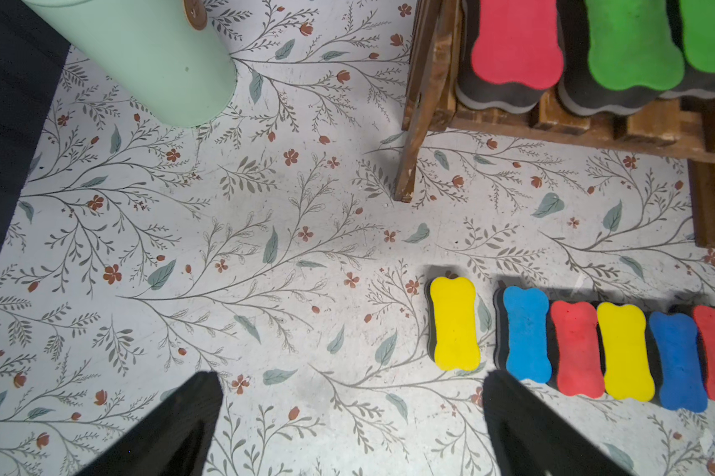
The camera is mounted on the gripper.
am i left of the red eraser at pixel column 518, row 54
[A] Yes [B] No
A
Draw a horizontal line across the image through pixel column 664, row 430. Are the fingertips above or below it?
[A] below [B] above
B
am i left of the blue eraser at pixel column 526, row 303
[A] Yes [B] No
A
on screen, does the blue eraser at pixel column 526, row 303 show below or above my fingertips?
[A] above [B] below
A
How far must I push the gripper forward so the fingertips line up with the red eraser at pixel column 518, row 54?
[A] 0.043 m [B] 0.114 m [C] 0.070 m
C
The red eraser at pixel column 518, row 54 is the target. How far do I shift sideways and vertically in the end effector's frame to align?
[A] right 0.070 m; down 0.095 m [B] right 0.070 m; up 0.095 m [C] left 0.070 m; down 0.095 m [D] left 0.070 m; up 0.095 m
B
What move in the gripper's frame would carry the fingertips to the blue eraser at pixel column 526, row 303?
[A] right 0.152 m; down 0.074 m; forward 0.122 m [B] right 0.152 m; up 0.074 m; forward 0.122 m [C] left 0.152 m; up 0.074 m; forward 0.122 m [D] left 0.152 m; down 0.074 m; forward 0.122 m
A
